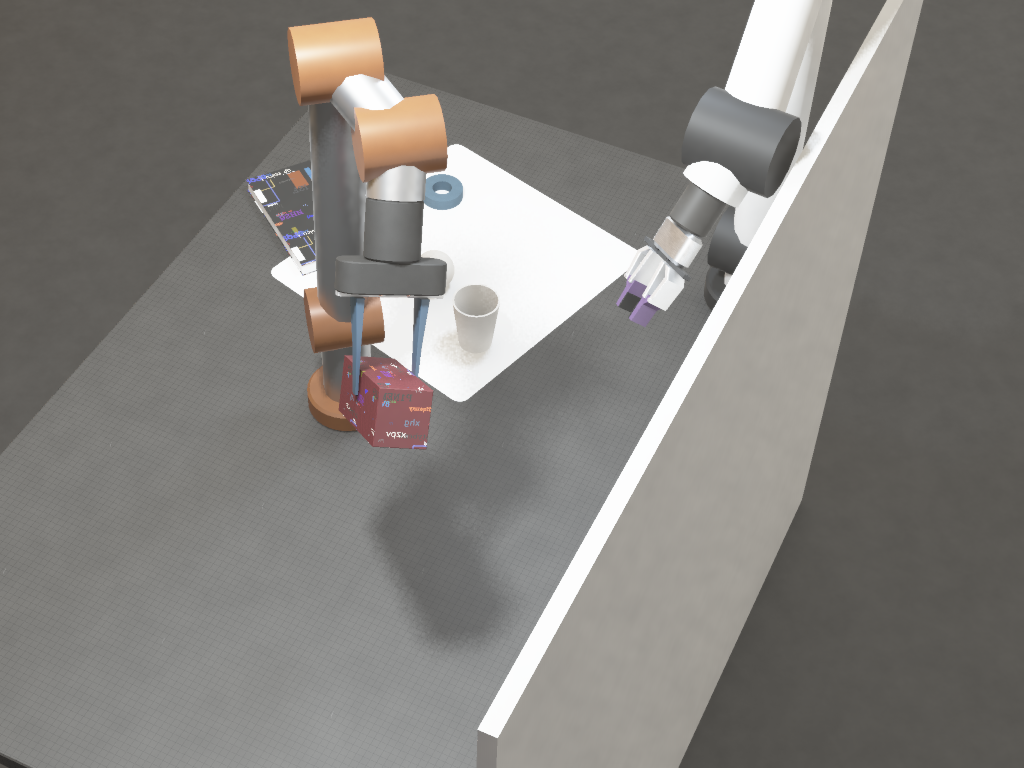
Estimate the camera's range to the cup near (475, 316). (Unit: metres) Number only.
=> 2.56
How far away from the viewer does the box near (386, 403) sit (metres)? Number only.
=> 2.01
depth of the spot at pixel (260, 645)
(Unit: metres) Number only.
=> 2.26
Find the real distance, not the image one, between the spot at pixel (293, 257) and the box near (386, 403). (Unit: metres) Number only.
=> 0.80
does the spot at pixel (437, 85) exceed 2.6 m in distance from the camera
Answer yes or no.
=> Yes
